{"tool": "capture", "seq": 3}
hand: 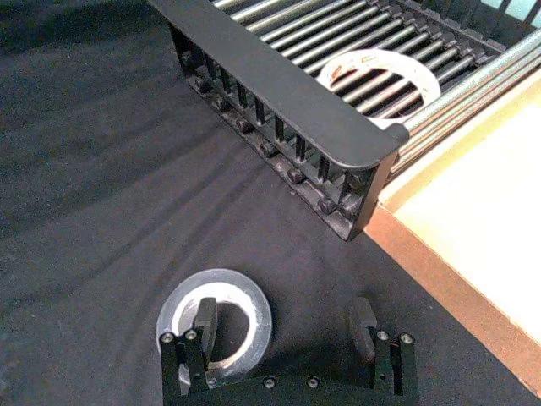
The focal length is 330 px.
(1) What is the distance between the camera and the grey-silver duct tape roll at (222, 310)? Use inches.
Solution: It's about 7.7 in away.
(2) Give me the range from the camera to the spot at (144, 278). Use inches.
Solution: Estimated at 8.3 in.
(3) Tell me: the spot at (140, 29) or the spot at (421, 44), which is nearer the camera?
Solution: I'd say the spot at (421, 44).
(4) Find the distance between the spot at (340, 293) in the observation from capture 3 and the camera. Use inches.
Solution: It's roughly 7.8 in from the lens.
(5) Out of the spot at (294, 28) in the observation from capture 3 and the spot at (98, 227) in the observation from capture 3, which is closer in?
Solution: It looks like the spot at (98, 227) in the observation from capture 3 is nearer.
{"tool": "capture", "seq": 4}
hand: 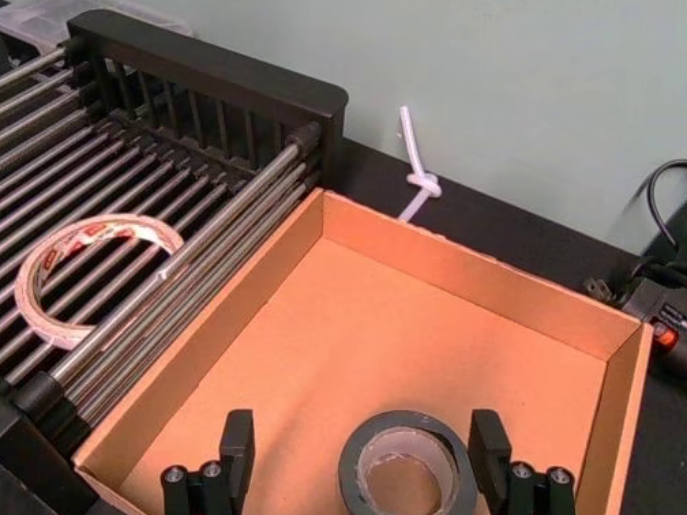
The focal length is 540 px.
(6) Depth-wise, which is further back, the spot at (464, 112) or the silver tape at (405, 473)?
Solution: Farther: the spot at (464, 112)
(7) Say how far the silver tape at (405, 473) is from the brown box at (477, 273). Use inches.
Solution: It's about 4.6 in.
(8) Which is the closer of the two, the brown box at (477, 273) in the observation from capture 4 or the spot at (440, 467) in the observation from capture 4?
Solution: I'd say the spot at (440, 467) in the observation from capture 4.
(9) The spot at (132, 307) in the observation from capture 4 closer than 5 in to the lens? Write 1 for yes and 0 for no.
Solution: 0
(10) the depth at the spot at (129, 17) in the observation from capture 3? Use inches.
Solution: That's 14.8 in.
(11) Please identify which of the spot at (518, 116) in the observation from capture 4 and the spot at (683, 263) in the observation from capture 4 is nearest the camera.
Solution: That would be the spot at (683, 263) in the observation from capture 4.
